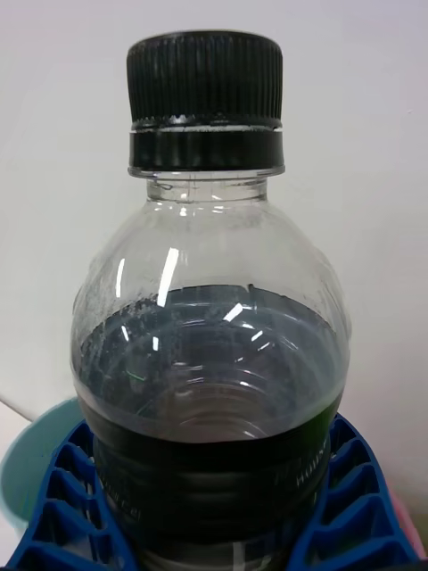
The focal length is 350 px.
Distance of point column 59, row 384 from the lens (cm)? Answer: around 56.1 cm
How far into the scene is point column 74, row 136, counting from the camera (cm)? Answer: around 33.4 cm
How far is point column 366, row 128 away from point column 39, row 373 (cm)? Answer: around 57.9 cm
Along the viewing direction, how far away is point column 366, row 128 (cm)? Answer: around 23.2 cm
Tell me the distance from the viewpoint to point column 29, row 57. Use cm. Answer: around 32.6 cm
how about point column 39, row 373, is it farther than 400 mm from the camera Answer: yes
